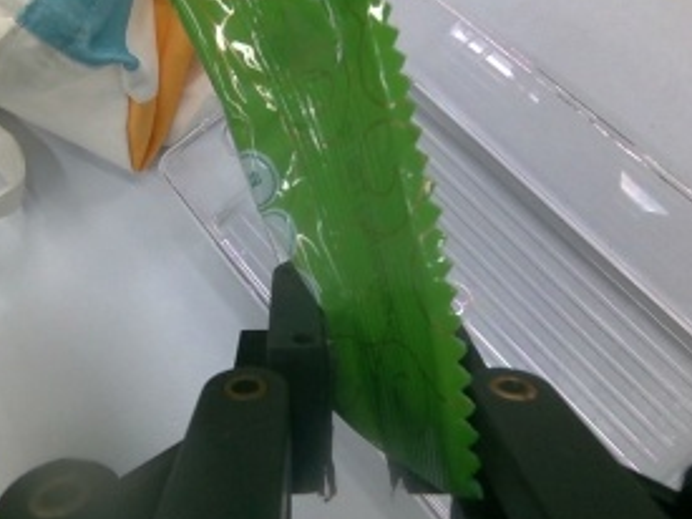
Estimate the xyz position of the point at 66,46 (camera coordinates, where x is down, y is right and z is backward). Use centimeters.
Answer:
(-9.6, -12.6, -23.6)

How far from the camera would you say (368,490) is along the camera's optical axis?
0.266 meters

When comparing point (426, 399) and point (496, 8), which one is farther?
point (496, 8)

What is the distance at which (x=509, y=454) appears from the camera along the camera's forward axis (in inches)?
2.50

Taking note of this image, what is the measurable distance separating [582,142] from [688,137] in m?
0.054

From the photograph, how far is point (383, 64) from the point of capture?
0.070 m

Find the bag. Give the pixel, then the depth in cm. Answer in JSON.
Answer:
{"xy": [106, 44], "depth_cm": 24.9}

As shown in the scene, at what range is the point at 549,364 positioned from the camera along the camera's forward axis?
28.4 centimetres

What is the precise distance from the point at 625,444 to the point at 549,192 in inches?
5.25

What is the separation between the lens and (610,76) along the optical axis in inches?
12.97

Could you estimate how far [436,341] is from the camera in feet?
0.230

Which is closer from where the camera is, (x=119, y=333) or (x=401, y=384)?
(x=401, y=384)

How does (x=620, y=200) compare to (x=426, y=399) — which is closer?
(x=426, y=399)

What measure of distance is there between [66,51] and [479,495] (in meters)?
0.254

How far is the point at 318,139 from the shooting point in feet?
0.276

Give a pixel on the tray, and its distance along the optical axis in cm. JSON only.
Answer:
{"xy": [569, 280], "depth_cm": 29.6}

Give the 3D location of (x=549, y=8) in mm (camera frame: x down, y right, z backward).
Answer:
(-152, 123, -347)

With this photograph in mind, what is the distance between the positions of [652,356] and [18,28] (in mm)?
332

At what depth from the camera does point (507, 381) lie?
7.8 cm
